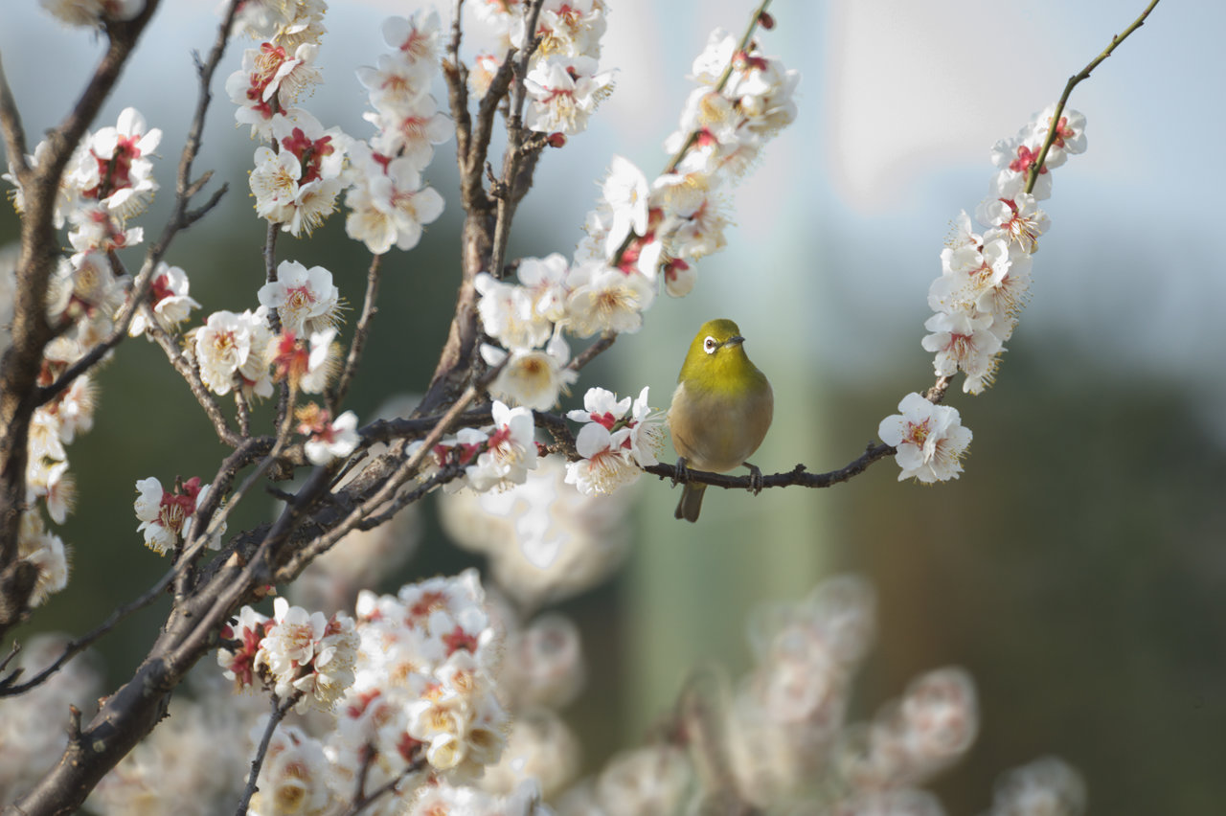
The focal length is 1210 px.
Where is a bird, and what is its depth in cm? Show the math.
Location: (716, 412)
Endpoints: (696, 520), (731, 321)
Apparent size = sqrt((731 - 696)**2 + (520 - 321)**2) = 202 px
Real size ~ 9.7 cm
Depth = focal length * real size / apparent size = 1210 * 9.7 / 202 = 58.1 cm
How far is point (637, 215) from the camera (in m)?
0.263
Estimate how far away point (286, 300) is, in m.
0.334
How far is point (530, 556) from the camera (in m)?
0.731
